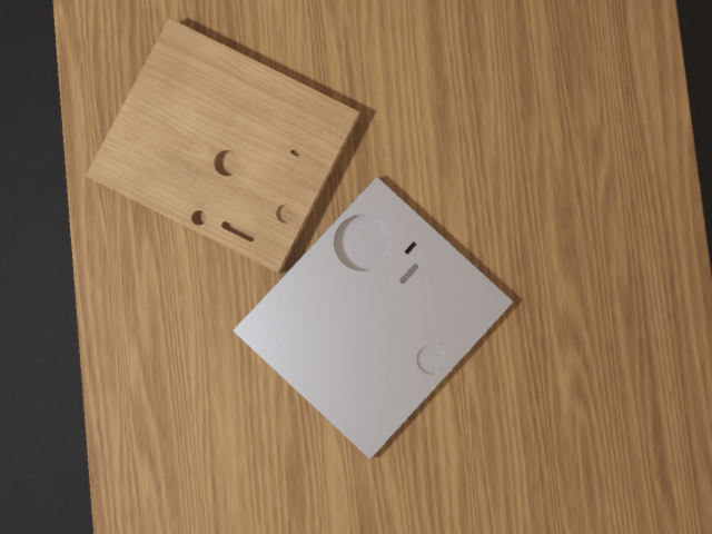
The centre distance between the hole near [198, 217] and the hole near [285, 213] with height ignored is 7.8cm.
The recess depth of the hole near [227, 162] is 0.8cm.
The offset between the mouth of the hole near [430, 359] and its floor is 0.3cm.
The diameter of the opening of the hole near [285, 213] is 1.7cm.
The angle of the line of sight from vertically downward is 3 deg.
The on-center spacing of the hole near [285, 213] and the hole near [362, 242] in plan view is 7.4cm.
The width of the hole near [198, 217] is 1.4cm.
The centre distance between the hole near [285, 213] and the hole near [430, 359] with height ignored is 18.6cm.
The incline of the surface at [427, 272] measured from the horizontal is 0 deg.
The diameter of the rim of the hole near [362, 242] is 5.2cm.
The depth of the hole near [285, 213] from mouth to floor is 0.4cm.
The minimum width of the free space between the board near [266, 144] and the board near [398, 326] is 0.5cm.
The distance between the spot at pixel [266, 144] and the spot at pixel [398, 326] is 20.4cm.
